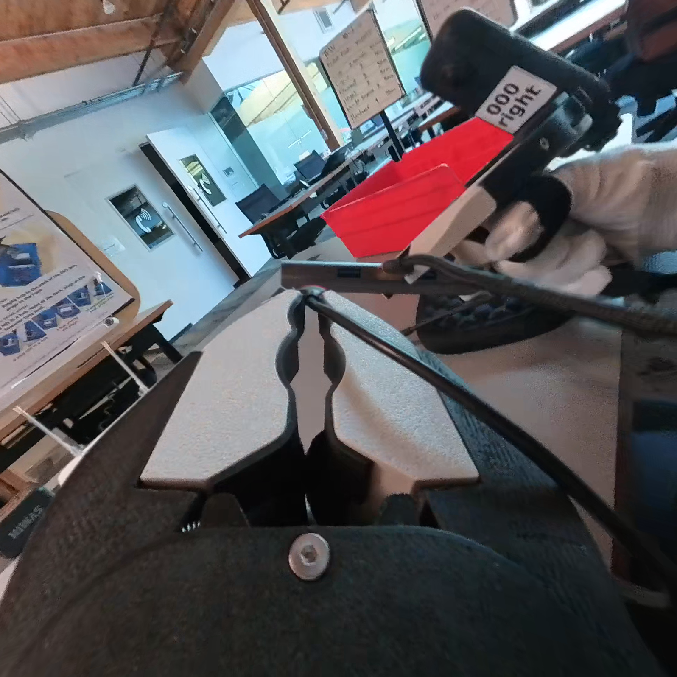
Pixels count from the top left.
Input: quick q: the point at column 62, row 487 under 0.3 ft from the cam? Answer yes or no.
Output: Yes
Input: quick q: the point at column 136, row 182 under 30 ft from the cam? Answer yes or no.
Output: Yes
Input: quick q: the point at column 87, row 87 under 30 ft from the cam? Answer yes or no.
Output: Yes
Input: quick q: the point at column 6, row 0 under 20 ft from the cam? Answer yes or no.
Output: Yes
